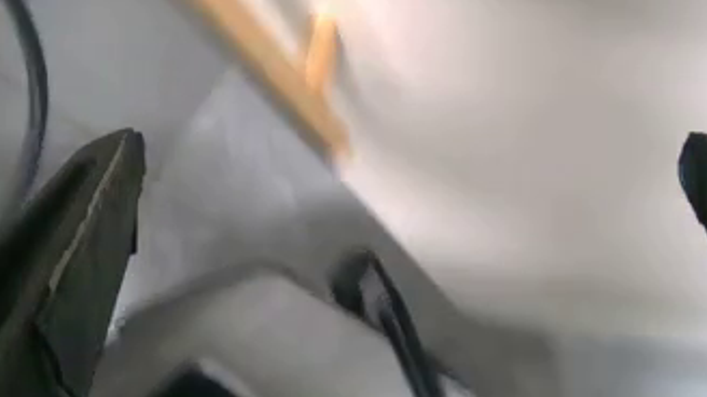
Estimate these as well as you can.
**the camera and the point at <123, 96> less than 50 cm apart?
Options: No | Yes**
No

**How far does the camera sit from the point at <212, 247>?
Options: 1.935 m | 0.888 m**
0.888 m

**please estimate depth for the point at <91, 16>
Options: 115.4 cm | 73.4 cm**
73.4 cm

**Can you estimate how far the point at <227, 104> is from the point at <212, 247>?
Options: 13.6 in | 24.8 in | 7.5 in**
7.5 in

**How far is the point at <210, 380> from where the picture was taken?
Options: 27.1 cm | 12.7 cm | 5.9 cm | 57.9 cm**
57.9 cm

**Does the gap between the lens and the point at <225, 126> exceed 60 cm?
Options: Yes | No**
Yes

